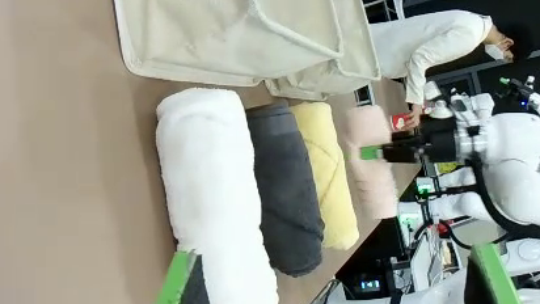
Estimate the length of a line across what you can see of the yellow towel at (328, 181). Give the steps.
Actual size ≈ 21.9 cm
Endpoints: (310, 104), (345, 248)
Size in pixels = √((345 - 310)² + (248 - 104)²) = 148 px
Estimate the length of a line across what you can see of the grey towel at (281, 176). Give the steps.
Actual size ≈ 20.1 cm
Endpoints: (267, 107), (302, 274)
Size in pixels = √((302 - 267)² + (274 - 107)²) = 171 px
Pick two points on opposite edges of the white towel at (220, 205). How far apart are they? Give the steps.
Actual size ≈ 8.1 cm
Endpoints: (169, 215), (258, 199)
Size in pixels = √((258 - 169)² + (215 - 199)²) = 90 px
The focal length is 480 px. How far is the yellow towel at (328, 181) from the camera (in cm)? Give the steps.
Depth = focal length · actual size / size in pixels = 480 · 21.9 / 148 = 71.0 cm
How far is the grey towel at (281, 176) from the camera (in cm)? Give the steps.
Depth = focal length · actual size / size in pixels = 480 · 20.1 / 171 = 56.4 cm
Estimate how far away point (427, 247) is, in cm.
249.0
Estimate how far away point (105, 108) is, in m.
0.361
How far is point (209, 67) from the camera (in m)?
0.463
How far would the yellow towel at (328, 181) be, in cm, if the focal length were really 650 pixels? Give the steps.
Depth = focal length · actual size / size in pixels = 650 · 21.9 / 148 = 96.2 cm
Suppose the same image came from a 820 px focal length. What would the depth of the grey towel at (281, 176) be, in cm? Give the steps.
Depth = focal length · actual size / size in pixels = 820 · 20.1 / 171 = 96.4 cm
